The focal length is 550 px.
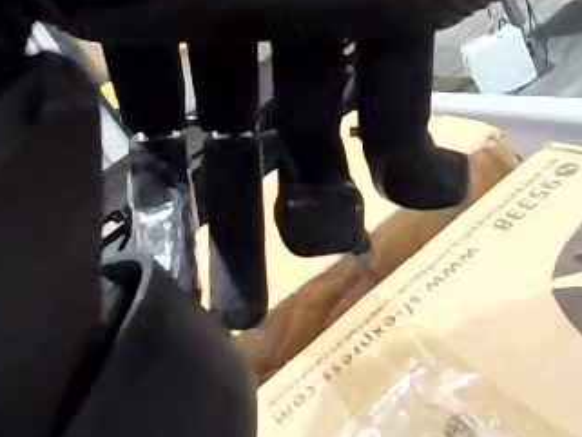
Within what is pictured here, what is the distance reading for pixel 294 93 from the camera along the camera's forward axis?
4.50 inches

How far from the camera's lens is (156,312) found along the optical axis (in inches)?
2.83

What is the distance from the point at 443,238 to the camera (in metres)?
0.22

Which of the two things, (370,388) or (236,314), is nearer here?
(236,314)

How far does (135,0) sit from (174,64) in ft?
0.17

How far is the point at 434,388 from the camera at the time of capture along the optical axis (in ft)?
0.57

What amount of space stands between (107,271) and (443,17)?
5.6 cm

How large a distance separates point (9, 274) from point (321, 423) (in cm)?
15.3

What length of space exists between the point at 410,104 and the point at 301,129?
2.3 cm

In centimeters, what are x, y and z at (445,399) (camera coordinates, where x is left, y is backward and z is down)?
(-4.3, -16.9, 5.1)

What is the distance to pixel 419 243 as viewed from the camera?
0.784 ft

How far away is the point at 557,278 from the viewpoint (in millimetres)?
179

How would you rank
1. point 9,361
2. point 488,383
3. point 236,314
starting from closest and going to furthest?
point 9,361 < point 236,314 < point 488,383

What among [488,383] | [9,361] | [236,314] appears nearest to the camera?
[9,361]

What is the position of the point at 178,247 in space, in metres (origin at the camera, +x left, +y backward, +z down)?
(0.023, -0.111, 0.006)

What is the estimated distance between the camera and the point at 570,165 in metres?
0.21

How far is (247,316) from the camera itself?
120mm

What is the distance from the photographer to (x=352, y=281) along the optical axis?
239 millimetres

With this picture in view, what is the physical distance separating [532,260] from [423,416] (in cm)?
6.1

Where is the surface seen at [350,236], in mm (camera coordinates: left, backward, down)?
(-13, -127, 4)

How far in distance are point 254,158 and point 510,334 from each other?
0.10 meters
